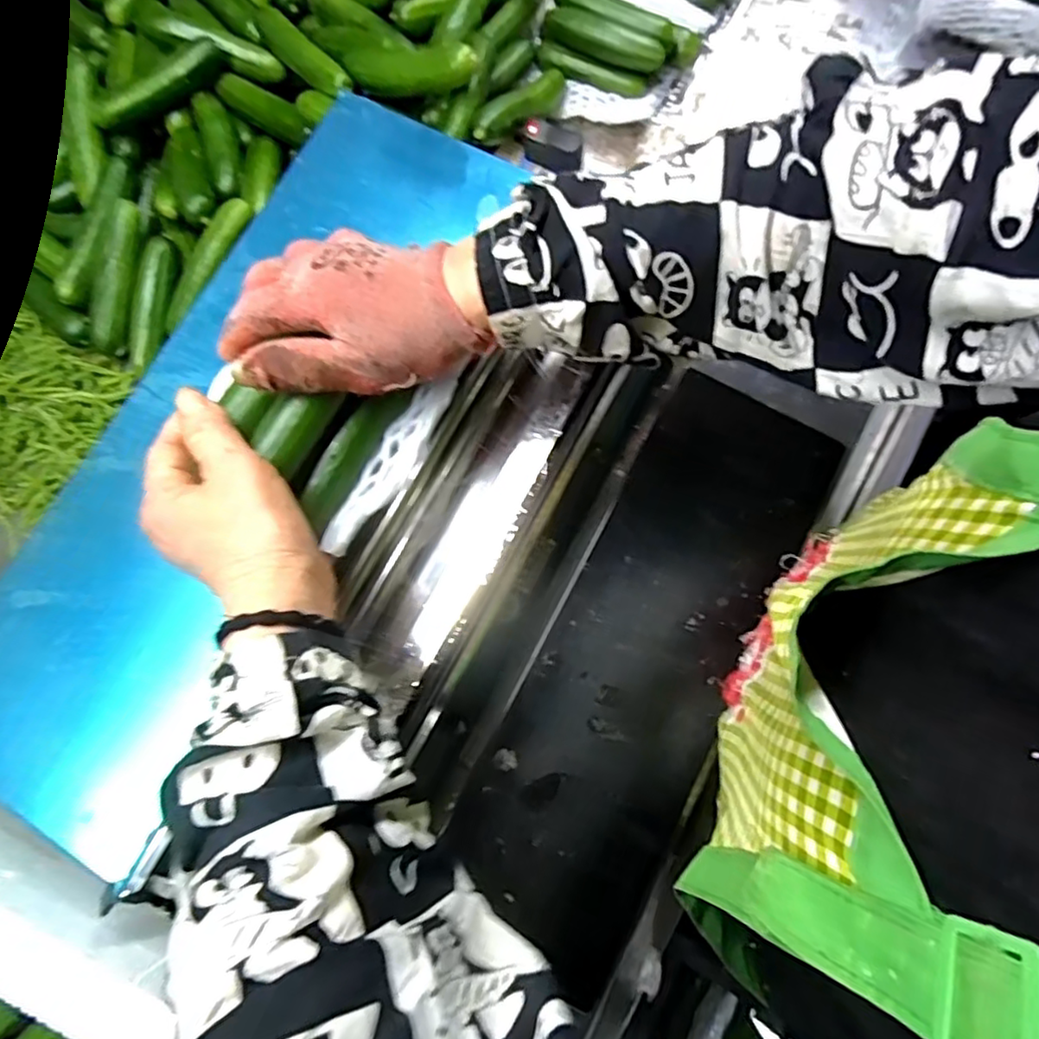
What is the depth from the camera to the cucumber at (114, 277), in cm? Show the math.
Edge pixels: (126, 200), (102, 353)
Physical size parallel to the image plane ~ 13.9 cm
Size in the image = sqrt((126 - 102)**2 + (353 - 200)**2) = 155 px
Focal length ~ 610 px
Depth = focal length * physical size / size in the image = 610 * 13.9 / 155 = 54.7 cm
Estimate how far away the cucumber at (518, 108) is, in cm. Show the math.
Edge pixels: (471, 132), (566, 83)
Physical size parallel to the image plane ~ 9.8 cm
Size in the image = sqrt((566 - 471)**2 + (132 - 83)**2) = 107 px
Depth = focal length * physical size / size in the image = 610 * 9.8 / 107 = 55.9 cm
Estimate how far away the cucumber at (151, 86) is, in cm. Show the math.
Edge pixels: (99, 128), (221, 50)
Physical size parallel to the image plane ~ 13.0 cm
Size in the image = sqrt((221 - 99)**2 + (128 - 50)**2) = 145 px
Depth = focal length * physical size / size in the image = 610 * 13.0 / 145 = 54.7 cm
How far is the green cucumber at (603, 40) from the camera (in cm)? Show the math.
Edge pixels: (545, 15), (664, 64)
Physical size parallel to the image plane ~ 12.1 cm
Size in the image = sqrt((664 - 545)**2 + (64 - 15)**2) = 129 px
Depth = focal length * physical size / size in the image = 610 * 12.1 / 129 = 57.2 cm
